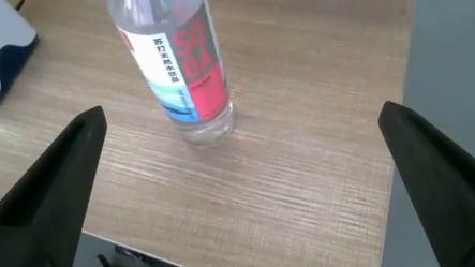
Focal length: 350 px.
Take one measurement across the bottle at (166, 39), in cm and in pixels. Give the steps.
Physical size ≈ 5.2 cm
Opposite edges: (129, 49), (212, 28)
Size in pixels = √((212 − 129)² + (49 − 28)²) = 86 px
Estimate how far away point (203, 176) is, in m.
0.318
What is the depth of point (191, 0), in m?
0.192
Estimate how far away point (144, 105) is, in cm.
36.5
